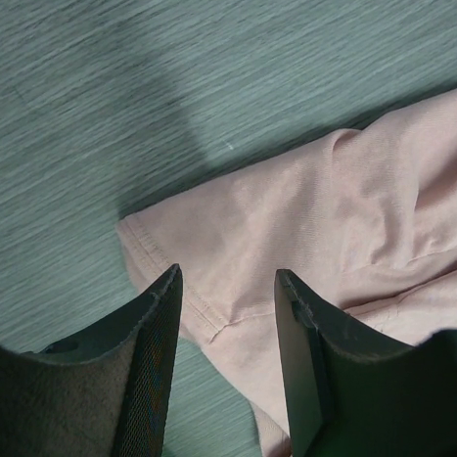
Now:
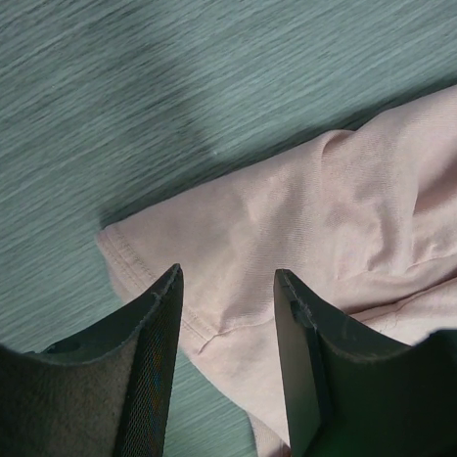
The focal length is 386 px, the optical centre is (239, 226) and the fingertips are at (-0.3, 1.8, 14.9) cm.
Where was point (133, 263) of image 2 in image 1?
[152, 251]
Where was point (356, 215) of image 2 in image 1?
[362, 210]
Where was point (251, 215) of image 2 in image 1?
[265, 207]
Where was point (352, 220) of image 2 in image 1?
[358, 214]
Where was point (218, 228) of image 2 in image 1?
[234, 219]
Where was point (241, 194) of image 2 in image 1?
[256, 186]
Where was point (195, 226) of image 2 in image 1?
[212, 217]
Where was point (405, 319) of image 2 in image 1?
[406, 311]
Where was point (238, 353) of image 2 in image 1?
[247, 343]
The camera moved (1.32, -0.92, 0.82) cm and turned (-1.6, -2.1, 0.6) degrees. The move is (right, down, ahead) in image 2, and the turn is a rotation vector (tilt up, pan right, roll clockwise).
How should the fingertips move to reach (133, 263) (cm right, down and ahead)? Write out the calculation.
Match in image 1: (152, 251)
Lens distortion: small
Corrected for the turn = (152, 251) rotated by (1.6, 2.1, -0.6) degrees = (167, 241)
Parallax in x = 167 − 133 = 34 px
Pixels from centre = 167 − 239 = -72 px
Depth = (focal length × move right − pixels from centre × move ahead) / parallax = (386 × 1.32 − (-72) × 0.82) / 34 = (509.52 − (-59.04)) / 34 = 568.56 / 34 = 16.7 cm
Right of the camera = (x − centre x) × depth / focal length = (133 − 239) × 16.7 / 386 = -4.6 cm
Down from the camera = (y − centre y) × depth / focal length = (263 − 226) × 16.7 / 386 = 1.6 cm
Offset = (right, down, depth) − fingertips = (-4.6, 1.6, 16.7) − (-0.3, 1.8, 14.9) = (-4.3, -0.2, 1.8) cm
Between the fingers? maybe
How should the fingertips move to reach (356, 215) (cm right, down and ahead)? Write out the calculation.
Match in image 1: (362, 210)
Lens distortion: small
Corrected for the turn = (362, 210) rotated by (1.6, 2.1, -0.6) degrees = (378, 198)
Parallax in x = 378 − 356 = 22 px
Pixels from centre = 378 − 239 = 139 px
Depth = (focal length × move right − pixels from centre × move ahead) / parallax = (386 × 1.32 − 139 × 0.82) / 22 = (509.52 − 113.98) / 22 = 395.54 / 22 = 18.0 cm
Right of the camera = (x − centre x) × depth / focal length = (356 − 239) × 18.0 / 386 = 5.5 cm
Down from the camera = (y − centre y) × depth / focal length = (215 − 226) × 18.0 / 386 = -0.5 cm
Offset = (right, down, depth) − fingertips = (5.5, -0.5, 18.0) − (-0.3, 1.8, 14.9) = (5.8, -2.3, 3.1) cm
Between the fingers? no
